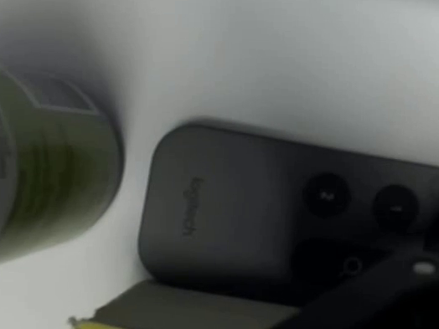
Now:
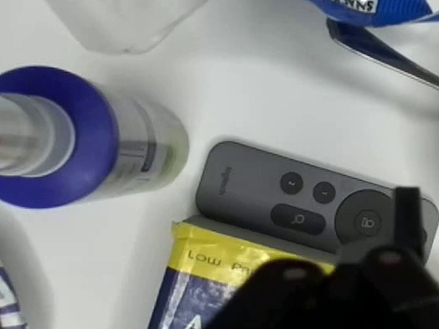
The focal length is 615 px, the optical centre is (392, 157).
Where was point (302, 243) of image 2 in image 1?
hidden
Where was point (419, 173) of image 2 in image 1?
out of view
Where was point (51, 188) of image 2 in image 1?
out of view
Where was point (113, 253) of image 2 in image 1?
out of view
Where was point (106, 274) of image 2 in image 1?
out of view
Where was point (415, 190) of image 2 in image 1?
moved
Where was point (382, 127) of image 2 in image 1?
out of view
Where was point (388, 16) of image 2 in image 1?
out of view
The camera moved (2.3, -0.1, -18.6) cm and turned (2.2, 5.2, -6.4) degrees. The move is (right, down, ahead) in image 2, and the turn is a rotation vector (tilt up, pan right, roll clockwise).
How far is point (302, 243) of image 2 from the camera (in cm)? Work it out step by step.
In image 1: hidden, so can't triangulate
Depth ≈ 36.0 cm
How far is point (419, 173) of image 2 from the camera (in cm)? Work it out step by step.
In image 1: out of view, so can't triangulate
Depth ≈ 37.5 cm
